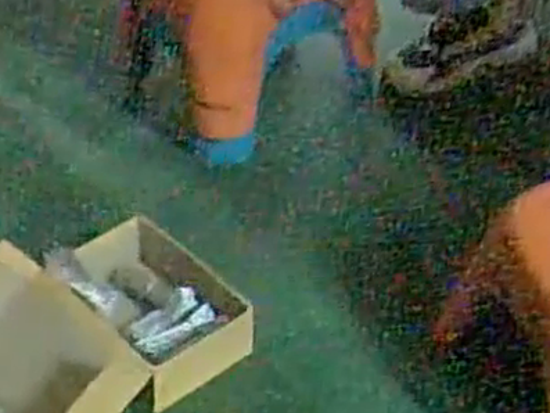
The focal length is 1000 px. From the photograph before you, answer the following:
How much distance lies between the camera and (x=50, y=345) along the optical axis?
3.223 ft

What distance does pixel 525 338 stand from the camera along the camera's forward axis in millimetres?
934

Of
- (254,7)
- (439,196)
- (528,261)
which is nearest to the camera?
(528,261)

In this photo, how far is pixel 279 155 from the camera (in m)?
1.226

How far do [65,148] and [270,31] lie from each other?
30.3cm

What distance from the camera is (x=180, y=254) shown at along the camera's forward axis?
1106 mm

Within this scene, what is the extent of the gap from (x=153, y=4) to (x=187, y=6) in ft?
0.163

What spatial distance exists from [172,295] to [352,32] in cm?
47.7

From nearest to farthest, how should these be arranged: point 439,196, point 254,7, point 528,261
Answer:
point 528,261 → point 439,196 → point 254,7

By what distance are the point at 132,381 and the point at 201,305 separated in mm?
148

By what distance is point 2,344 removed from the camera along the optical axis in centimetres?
97.8

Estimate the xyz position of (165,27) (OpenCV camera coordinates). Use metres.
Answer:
(-0.138, -0.225, 1.264)

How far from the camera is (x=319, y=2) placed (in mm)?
1288

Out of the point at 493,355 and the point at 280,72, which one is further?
the point at 280,72

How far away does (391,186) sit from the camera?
1075mm

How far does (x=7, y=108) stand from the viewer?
137.2 cm

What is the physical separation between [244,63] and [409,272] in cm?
36.9

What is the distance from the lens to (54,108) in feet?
4.536

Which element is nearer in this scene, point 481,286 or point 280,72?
point 481,286

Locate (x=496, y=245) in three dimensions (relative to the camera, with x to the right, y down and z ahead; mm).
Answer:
(210, 38, 975)

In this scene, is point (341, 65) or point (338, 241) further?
point (341, 65)

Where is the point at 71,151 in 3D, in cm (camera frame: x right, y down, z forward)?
(-26.4, -7.1, 128.1)

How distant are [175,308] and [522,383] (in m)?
0.361
